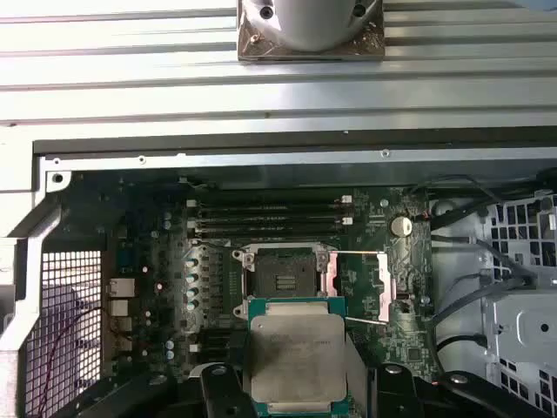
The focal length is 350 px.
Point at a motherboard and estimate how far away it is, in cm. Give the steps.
Location: (205, 250)
Opposite edges: (135, 283), (431, 283)
Size in the image = 431 - 135 = 296 px
Actual size ~ 28.1 cm
Distance = focal length * actual size / size in the image = 350 * 28.1 / 296 = 33.2 cm
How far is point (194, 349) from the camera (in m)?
0.31
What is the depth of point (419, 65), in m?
0.37
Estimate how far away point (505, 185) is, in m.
0.33
